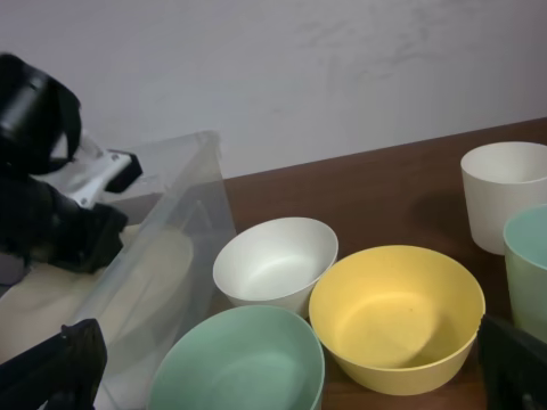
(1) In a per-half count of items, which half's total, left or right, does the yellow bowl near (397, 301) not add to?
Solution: Left
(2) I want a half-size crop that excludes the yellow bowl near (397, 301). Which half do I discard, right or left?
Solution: Right
